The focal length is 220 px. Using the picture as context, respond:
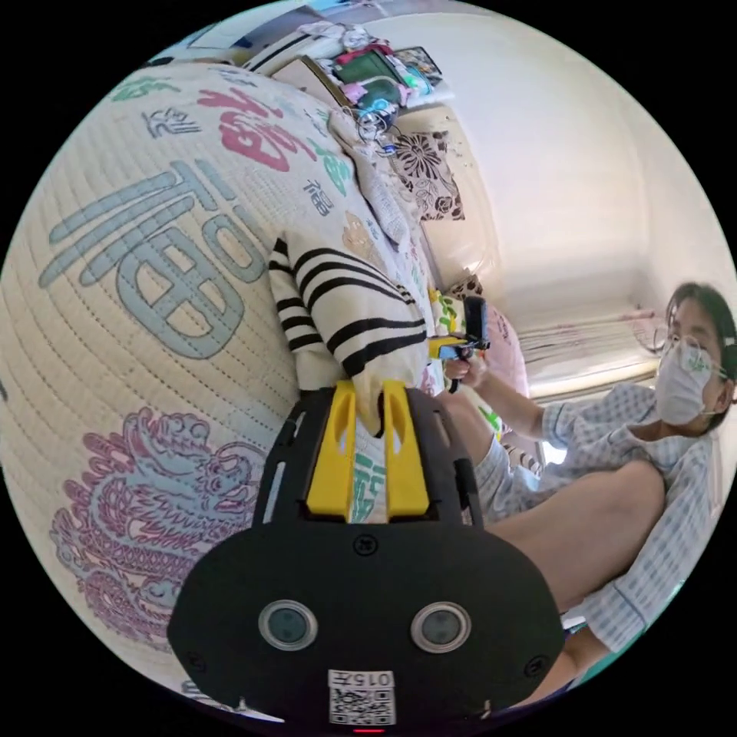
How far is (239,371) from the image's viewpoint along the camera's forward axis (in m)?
0.131

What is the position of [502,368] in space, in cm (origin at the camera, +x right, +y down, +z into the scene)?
(79.1, -4.8, 115.8)

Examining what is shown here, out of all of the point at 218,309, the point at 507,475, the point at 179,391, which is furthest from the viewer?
the point at 507,475

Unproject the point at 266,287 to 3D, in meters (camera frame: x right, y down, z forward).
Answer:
(-0.090, -0.076, 0.163)

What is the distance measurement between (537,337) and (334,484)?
2243mm

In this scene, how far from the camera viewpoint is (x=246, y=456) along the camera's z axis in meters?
0.123

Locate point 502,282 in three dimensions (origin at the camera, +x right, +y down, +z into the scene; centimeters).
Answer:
(128.6, -91.2, 176.6)

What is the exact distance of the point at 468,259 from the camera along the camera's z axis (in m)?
1.643

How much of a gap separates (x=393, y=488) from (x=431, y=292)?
1.206m

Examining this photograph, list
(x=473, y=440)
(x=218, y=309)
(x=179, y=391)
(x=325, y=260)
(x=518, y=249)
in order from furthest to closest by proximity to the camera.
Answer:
(x=518, y=249) → (x=473, y=440) → (x=325, y=260) → (x=218, y=309) → (x=179, y=391)

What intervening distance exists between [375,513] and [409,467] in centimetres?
22.6

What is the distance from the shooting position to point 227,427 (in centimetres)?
11.6

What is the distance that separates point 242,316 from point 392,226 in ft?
1.989

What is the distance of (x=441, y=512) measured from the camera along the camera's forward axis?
0.058 meters

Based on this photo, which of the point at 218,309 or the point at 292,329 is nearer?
the point at 218,309

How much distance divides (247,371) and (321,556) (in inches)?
5.14

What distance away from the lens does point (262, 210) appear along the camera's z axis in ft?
0.529

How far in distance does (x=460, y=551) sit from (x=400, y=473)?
0.112ft

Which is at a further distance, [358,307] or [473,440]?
[473,440]

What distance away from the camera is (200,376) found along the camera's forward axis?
0.106 meters

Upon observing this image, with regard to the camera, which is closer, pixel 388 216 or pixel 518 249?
pixel 388 216

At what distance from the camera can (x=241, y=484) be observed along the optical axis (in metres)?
0.114

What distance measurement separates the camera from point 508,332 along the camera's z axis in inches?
52.51
